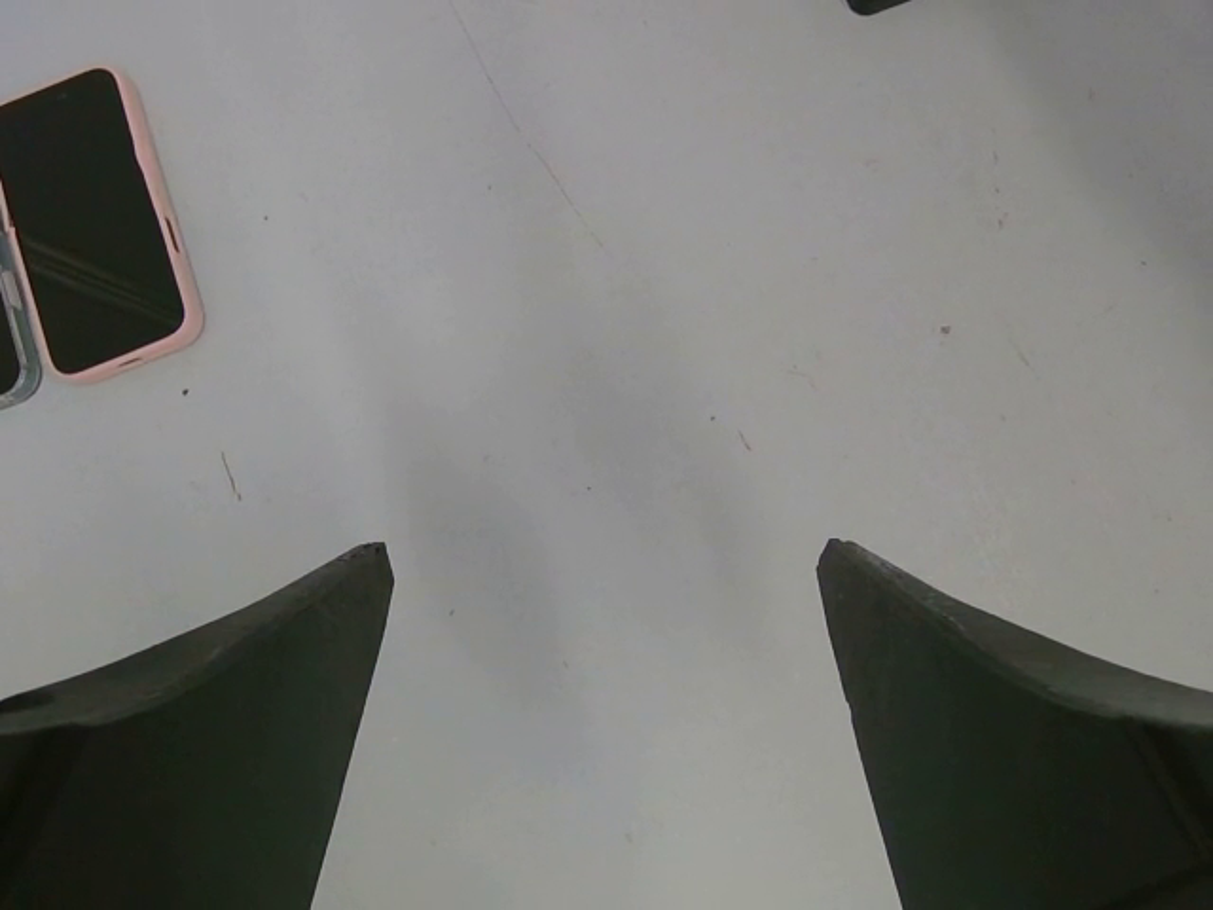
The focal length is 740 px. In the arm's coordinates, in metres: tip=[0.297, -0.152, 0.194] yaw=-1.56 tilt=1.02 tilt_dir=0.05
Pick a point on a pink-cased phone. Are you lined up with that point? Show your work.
Pink-cased phone: pixel (95, 220)
Spot straight below the gripper: (635, 557)
Offset right in the picture: about -0.260 m
Offset up in the picture: about 0.164 m
Picture right, in the arm's axes = (cos(yaw), sin(yaw)) = (cos(-1.56), sin(-1.56)) = (0.011, -1.000)
Picture up, in the arm's axes = (-sin(yaw), cos(yaw)) = (1.000, 0.011)
Move = offset right * picture right + offset up * picture up = -0.260 * (0.011, -1.000) + 0.164 * (1.000, 0.011) = (0.161, 0.262) m
Target = tip + move = (0.297, -0.152) + (0.161, 0.262) = (0.458, 0.110) m
Distance to move = sqrt(0.161^2 + 0.262^2) = 0.308 m
Lined up (within 0.02 m)? 0.308 >= 0.02, so no
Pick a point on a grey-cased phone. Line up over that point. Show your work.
Grey-cased phone: pixel (10, 351)
Spot straight below the gripper: (635, 557)
Offset right in the picture: about -0.298 m
Offset up in the picture: about 0.099 m
Picture right, in the arm's axes = (cos(yaw), sin(yaw)) = (cos(-1.56), sin(-1.56)) = (0.011, -1.000)
Picture up, in the arm's axes = (-sin(yaw), cos(yaw)) = (1.000, 0.011)
Move = offset right * picture right + offset up * picture up = -0.298 * (0.011, -1.000) + 0.099 * (1.000, 0.011) = (0.096, 0.299) m
Target = tip + move = (0.297, -0.152) + (0.096, 0.299) = (0.393, 0.147) m
Distance to move = sqrt(0.096^2 + 0.299^2) = 0.314 m
Lined up to begin with (within 0.02 m)? 0.314 >= 0.02, so no
